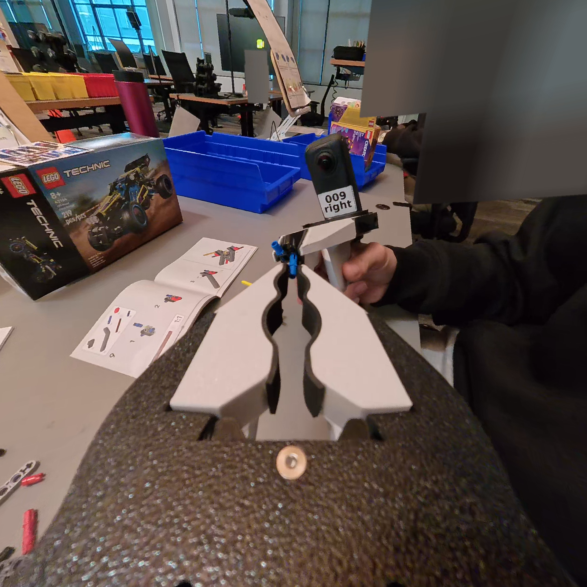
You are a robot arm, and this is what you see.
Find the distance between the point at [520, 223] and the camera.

About 242.1 centimetres.

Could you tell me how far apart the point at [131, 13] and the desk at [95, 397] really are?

About 781.7 centimetres.

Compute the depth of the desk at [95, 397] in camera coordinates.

About 22.5 centimetres.

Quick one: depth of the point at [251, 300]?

About 10.4 centimetres.

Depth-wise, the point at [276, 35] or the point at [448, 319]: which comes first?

The point at [448, 319].

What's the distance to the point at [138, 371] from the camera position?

About 24.5 centimetres.

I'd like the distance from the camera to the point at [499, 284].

About 29.4 centimetres.

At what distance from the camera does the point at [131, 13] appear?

About 482.1 centimetres.

